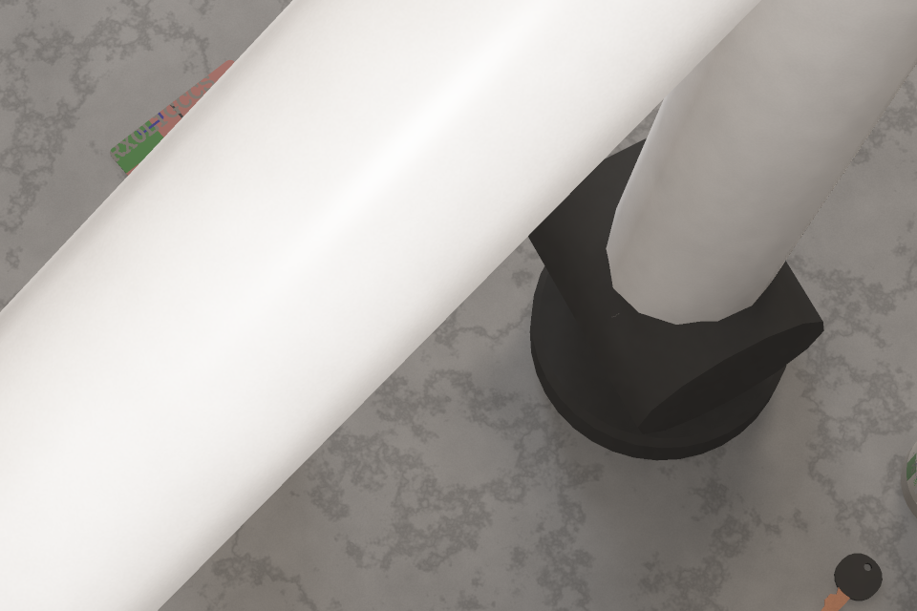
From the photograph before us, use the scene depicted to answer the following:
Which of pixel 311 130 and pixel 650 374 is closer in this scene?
pixel 311 130

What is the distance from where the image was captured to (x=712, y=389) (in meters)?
0.967

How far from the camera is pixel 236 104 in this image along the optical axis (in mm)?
457

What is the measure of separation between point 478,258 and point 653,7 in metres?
0.070

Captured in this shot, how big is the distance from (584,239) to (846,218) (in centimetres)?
20.7

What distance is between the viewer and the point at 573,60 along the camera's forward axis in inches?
17.32

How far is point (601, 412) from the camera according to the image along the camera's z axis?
1025 millimetres

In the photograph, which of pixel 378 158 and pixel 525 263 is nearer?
pixel 378 158

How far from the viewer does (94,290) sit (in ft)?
1.512

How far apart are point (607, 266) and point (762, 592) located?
20.4 cm

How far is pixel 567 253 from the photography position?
961mm

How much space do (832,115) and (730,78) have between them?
3.9 cm

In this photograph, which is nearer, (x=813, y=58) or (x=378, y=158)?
(x=378, y=158)

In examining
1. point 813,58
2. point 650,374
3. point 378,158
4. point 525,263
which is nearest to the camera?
point 378,158

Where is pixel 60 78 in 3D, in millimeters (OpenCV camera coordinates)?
(-220, -125, 1121)

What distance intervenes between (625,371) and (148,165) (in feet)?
1.653

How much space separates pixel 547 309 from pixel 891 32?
1.296 ft

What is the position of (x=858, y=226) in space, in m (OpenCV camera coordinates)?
(0.215, -0.042, 1.092)

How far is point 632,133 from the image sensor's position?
3.640ft

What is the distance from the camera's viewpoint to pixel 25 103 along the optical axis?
3.664ft

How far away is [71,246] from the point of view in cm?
47.8

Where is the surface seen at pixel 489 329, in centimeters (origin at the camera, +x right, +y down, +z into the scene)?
(1.6, 1.3, 107.6)

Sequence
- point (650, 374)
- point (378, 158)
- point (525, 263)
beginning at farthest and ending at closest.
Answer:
point (525, 263) > point (650, 374) > point (378, 158)
